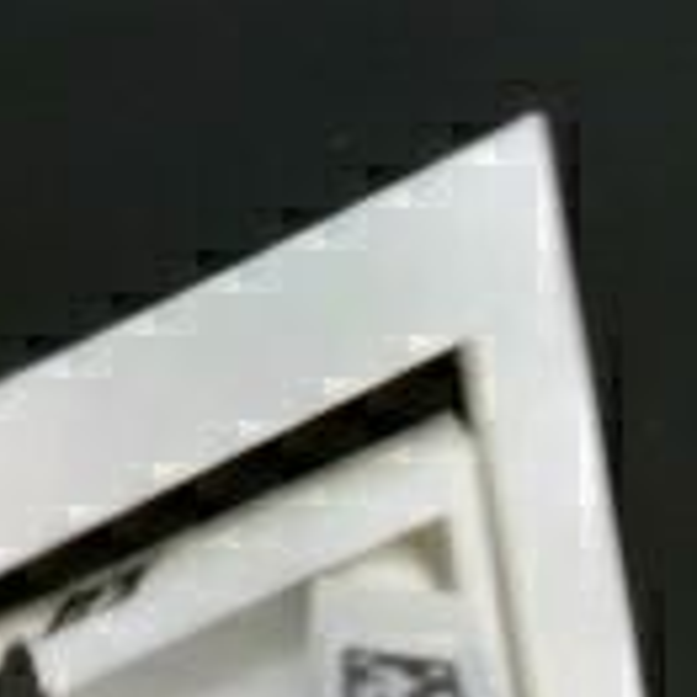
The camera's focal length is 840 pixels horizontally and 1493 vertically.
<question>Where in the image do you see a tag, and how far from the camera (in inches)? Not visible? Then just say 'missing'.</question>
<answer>407,694, 5.3 in</answer>
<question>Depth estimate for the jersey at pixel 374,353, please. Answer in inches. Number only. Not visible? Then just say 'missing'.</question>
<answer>missing</answer>
